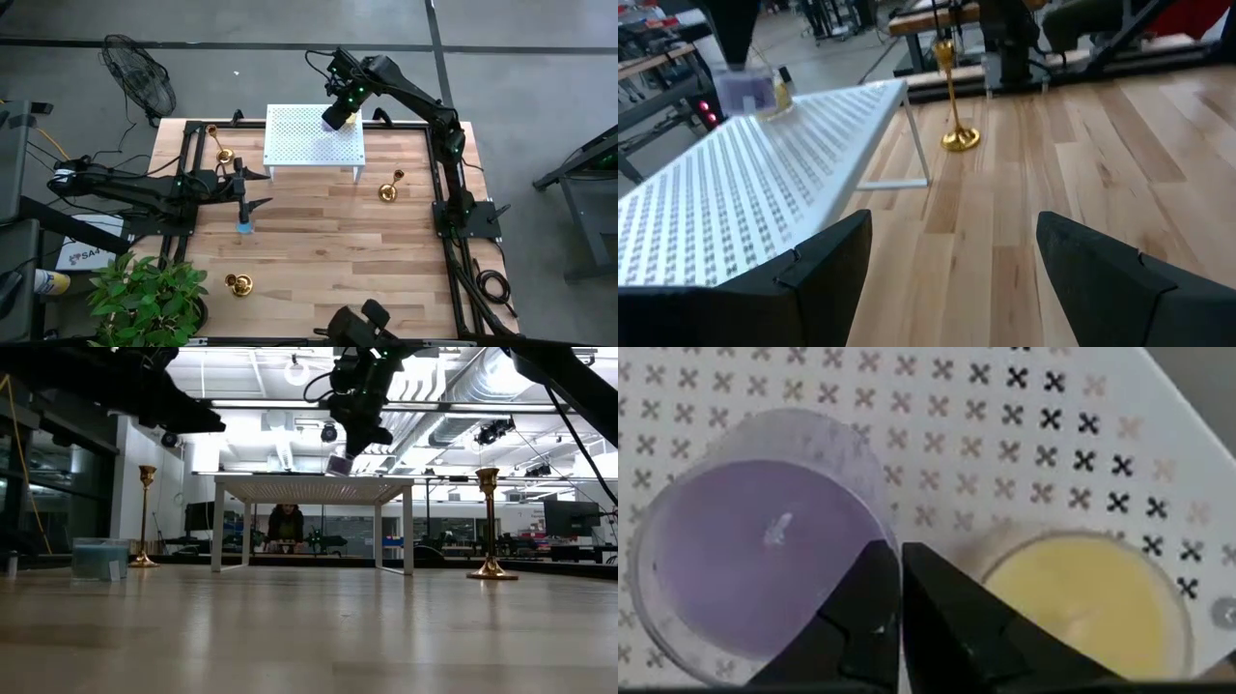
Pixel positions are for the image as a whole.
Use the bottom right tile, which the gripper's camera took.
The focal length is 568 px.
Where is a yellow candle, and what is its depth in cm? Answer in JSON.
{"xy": [1090, 609], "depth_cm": 12.8}
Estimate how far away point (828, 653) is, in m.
0.064
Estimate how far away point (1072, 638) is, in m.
0.128
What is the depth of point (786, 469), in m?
0.110
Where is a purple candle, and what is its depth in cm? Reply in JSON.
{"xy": [763, 562], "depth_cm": 11.1}
